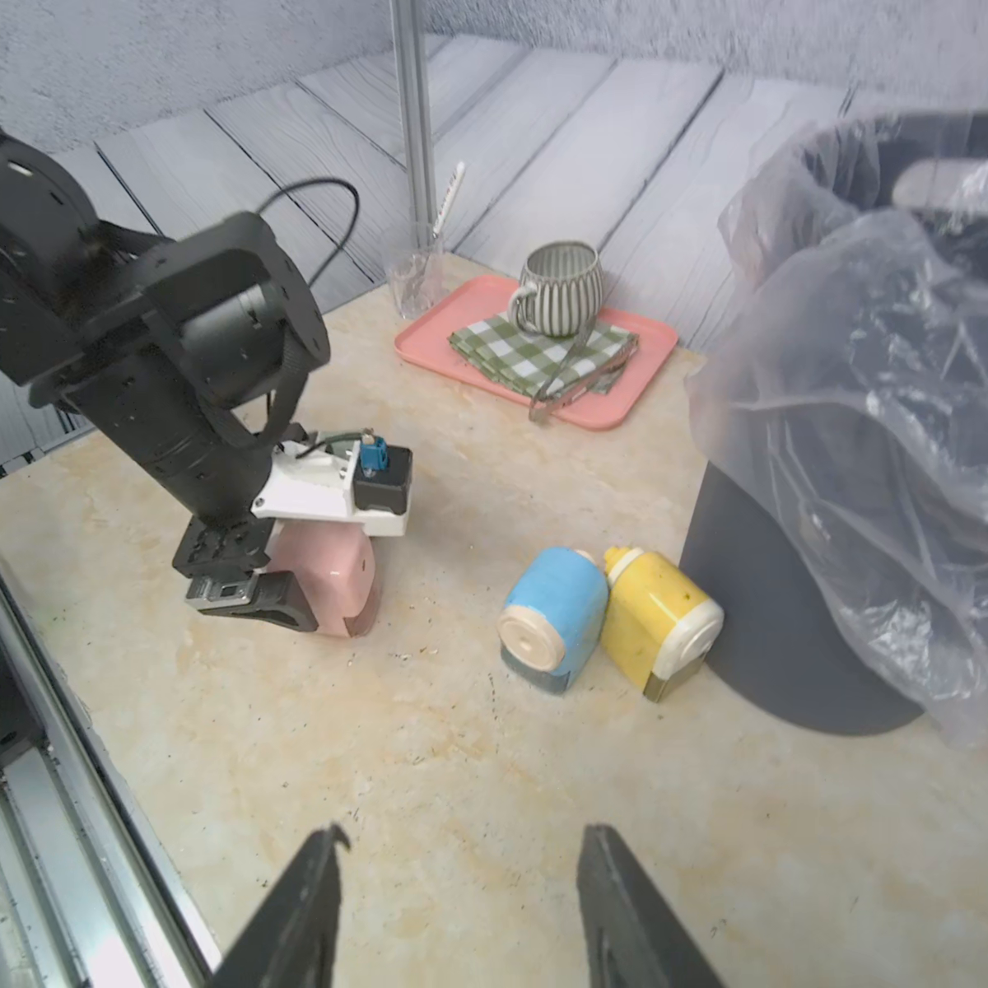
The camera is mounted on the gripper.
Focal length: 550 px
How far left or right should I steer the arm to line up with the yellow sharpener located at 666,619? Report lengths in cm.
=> right by 13cm
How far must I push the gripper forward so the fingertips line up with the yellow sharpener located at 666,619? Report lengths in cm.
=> 23cm
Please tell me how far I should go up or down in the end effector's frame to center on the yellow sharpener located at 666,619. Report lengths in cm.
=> down by 12cm
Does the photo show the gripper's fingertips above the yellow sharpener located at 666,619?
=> no
